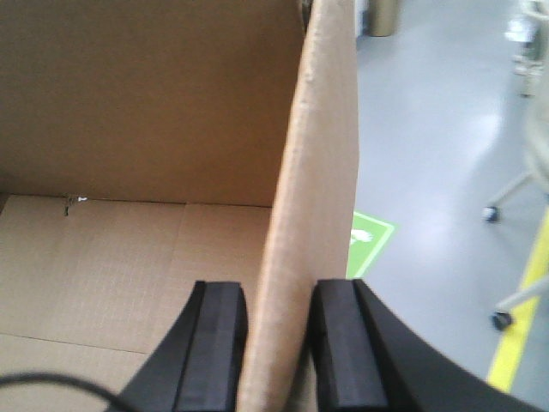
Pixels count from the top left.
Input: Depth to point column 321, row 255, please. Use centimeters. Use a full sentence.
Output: The depth of point column 321, row 255 is 12.5 cm.
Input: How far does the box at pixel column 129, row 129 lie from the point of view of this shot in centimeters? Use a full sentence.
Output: Measured from the camera, the box at pixel column 129, row 129 is 27.2 cm away.
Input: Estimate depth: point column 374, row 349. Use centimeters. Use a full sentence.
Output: In this image, the depth of point column 374, row 349 is roughly 8.8 cm.
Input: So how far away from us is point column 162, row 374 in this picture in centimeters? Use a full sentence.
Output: In camera coordinates, point column 162, row 374 has a depth of 7.8 cm.
